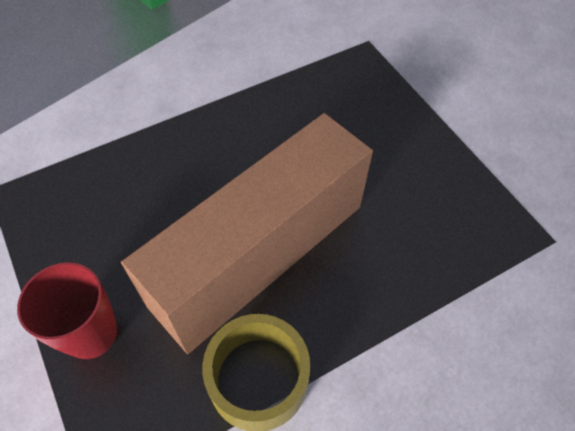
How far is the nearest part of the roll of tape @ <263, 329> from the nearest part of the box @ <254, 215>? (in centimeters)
1.8 cm
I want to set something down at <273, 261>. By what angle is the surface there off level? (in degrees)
90°
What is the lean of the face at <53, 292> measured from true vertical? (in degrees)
6°
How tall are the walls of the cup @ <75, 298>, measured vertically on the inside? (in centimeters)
8.4 cm
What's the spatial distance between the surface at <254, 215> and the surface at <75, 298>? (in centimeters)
19.6 cm
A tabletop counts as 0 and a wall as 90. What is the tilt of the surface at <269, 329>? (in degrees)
90°
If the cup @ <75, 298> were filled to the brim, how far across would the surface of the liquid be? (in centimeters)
6.5 cm
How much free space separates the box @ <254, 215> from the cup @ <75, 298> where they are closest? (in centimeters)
2.4 cm
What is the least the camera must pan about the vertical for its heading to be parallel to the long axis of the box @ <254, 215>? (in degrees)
46°
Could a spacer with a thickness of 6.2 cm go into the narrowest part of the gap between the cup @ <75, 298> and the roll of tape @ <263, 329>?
yes
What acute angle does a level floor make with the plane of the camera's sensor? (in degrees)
32°
